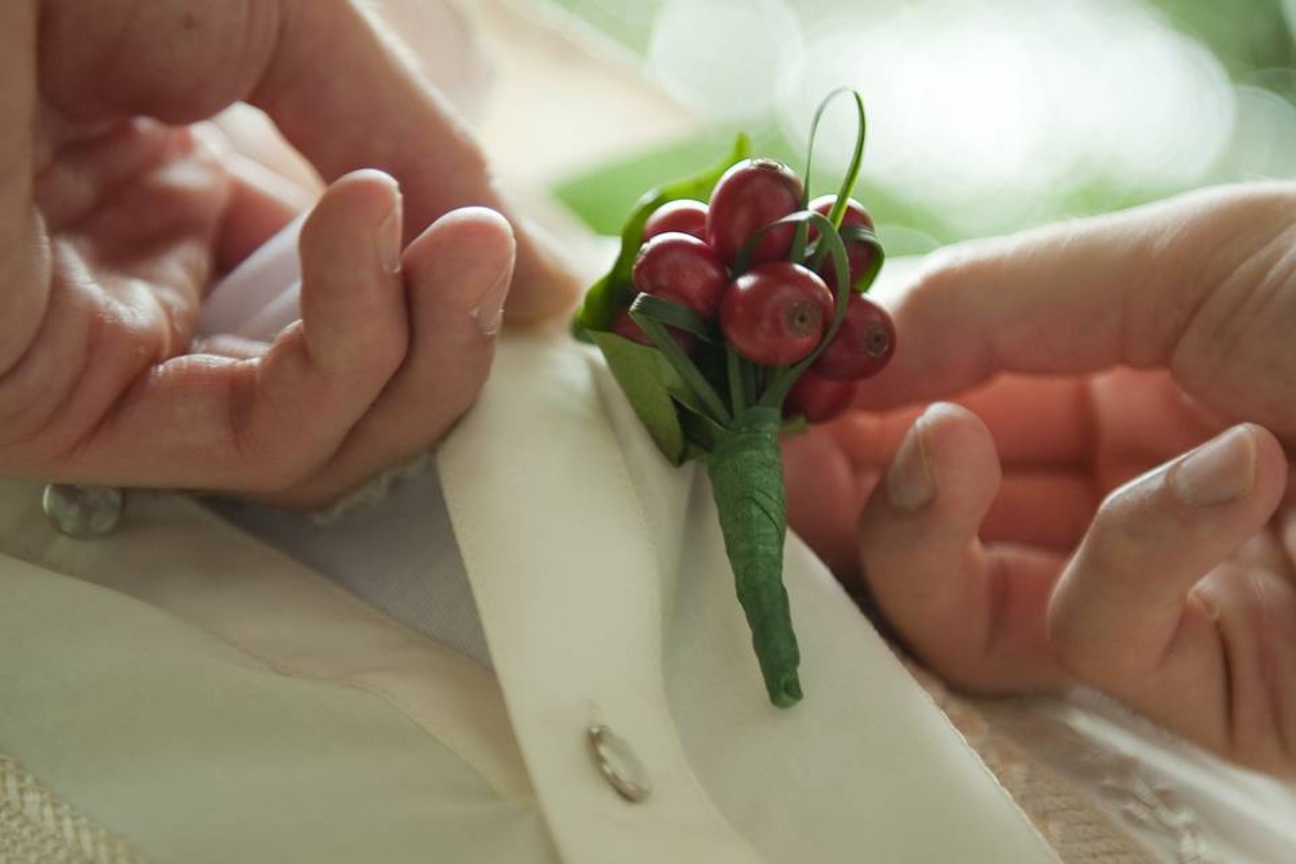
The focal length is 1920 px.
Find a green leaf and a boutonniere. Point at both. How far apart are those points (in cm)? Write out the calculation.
Green leaf: at (633, 238), depth ≈ 28.1 cm
Boutonniere: at (743, 343), depth ≈ 26.2 cm
Gap across the image ≈ 2.2 cm
Depth gap = 28.1 - 26.2 = 1.9 cm
Total distance = sqrt(gap across the image^2 + depth gap^2) = sqrt(2.2^2 + 1.9^2) = 2.9 cm
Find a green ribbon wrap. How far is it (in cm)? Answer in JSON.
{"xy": [758, 542], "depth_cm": 25.9}
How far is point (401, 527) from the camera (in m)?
0.294
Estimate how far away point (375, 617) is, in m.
0.285
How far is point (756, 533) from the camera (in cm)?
26.0
